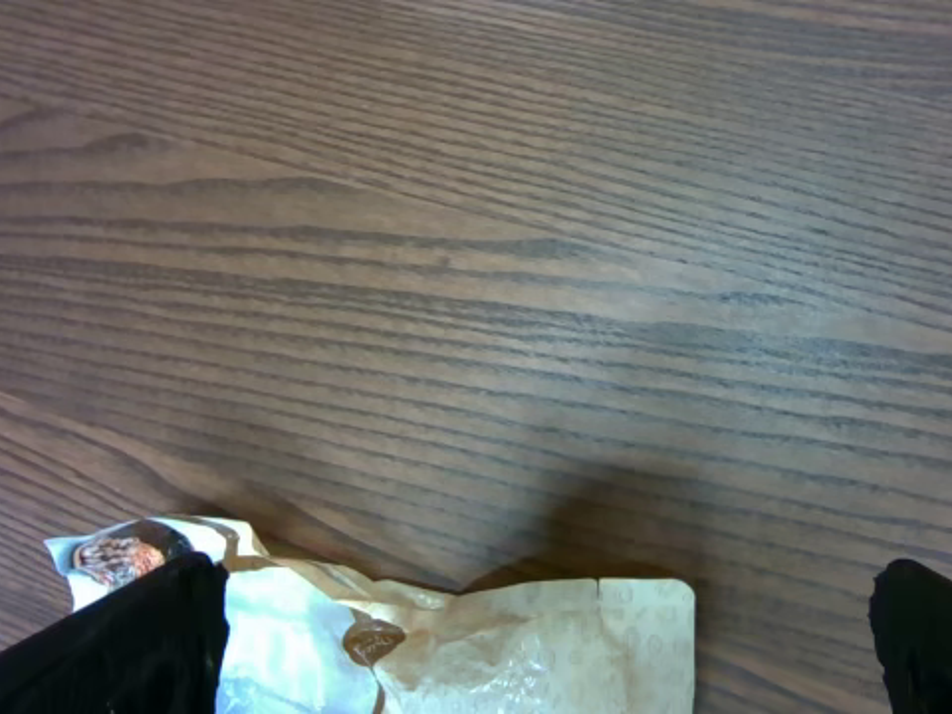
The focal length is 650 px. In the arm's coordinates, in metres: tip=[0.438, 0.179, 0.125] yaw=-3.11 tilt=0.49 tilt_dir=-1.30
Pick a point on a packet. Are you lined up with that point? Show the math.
Packet: at (348, 643)
Spot straight below the gripper: (614, 473)
Offset right in the picture ≈ -0.083 m
Offset up in the picture ≈ -0.051 m
Picture right, in the arm's axes = (cos(yaw), sin(yaw)) = (cos(-3.11), sin(-3.11)) = (-1.000, -0.032)
Picture up, in the arm's axes = (-sin(yaw), cos(yaw)) = (0.032, -1.000)
Move = offset right × picture right + offset up × picture up = -0.083 × (-1.000, -0.032) + (-0.051) × (0.032, -1.000) = (0.081, 0.054) m
Goal = tip + move = (0.438, 0.179) + (0.081, 0.054) = (0.519, 0.233) m
Length of the move = √(0.081² + 0.054²) = 0.097 m
Lined up (within 0.02 m)? 0.097 ≥ 0.02, so no
